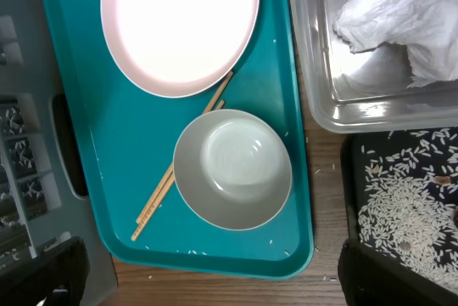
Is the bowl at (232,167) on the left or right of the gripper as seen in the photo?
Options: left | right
right

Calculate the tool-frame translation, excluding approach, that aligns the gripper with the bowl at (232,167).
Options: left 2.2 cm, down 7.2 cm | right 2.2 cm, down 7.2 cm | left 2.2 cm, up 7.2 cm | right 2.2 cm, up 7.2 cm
right 2.2 cm, down 7.2 cm

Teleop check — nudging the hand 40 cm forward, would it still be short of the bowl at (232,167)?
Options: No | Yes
No

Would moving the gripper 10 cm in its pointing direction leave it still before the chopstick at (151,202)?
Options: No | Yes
Yes

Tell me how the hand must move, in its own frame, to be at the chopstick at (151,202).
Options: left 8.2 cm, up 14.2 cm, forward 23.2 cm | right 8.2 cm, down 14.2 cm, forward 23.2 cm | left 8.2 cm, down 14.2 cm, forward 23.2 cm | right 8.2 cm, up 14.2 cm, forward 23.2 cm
left 8.2 cm, down 14.2 cm, forward 23.2 cm

